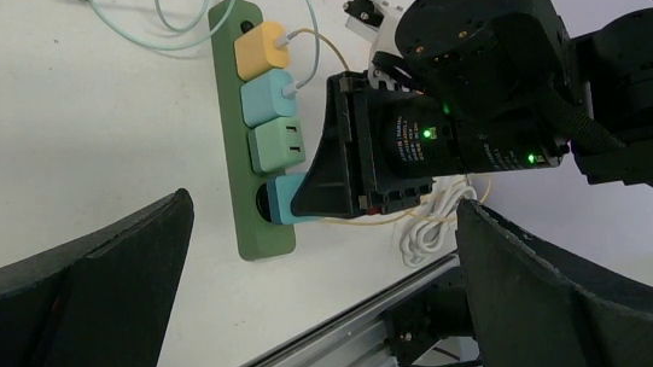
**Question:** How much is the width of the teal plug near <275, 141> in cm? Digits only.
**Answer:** 4.6

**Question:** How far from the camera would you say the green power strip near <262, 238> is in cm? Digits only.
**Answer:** 41.1

